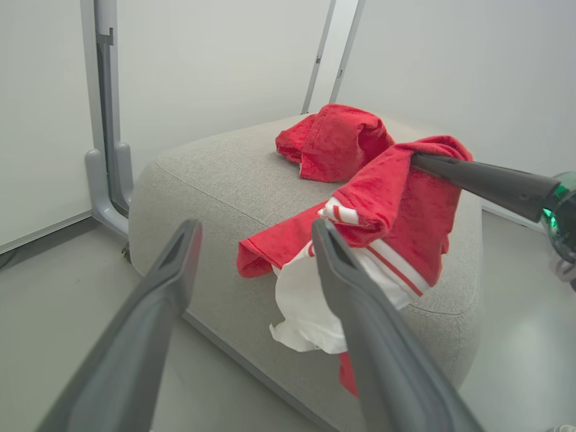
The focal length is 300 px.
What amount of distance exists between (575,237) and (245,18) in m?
1.00

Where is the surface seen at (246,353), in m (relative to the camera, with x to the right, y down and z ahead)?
(-0.062, 0.209, 0.447)

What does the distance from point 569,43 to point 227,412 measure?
4.707 feet

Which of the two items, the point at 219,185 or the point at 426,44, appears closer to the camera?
the point at 219,185

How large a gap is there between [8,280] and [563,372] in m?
1.31

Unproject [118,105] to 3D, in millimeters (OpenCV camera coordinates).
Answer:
(-405, -264, 661)

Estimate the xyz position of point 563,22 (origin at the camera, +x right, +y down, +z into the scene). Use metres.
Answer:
(0.894, -0.626, 0.931)

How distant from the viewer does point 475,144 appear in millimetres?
1213

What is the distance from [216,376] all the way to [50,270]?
1.514 ft

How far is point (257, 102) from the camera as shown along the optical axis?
1145 millimetres

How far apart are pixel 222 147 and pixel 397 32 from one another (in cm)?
106.3

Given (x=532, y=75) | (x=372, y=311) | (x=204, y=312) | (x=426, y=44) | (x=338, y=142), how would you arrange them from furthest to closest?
1. (x=426, y=44)
2. (x=532, y=75)
3. (x=204, y=312)
4. (x=338, y=142)
5. (x=372, y=311)

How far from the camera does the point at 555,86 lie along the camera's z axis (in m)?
1.01

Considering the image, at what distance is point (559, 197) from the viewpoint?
15.2 cm

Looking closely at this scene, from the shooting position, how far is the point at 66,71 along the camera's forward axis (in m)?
0.53

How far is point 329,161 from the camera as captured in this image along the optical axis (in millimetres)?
436

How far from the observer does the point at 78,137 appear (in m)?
0.61

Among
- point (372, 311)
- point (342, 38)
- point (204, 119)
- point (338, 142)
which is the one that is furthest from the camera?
point (342, 38)

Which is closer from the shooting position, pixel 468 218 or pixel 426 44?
pixel 468 218

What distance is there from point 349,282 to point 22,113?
693 millimetres

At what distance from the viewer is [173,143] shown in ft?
2.83

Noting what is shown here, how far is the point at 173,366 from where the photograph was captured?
532mm

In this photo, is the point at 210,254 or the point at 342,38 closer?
the point at 210,254
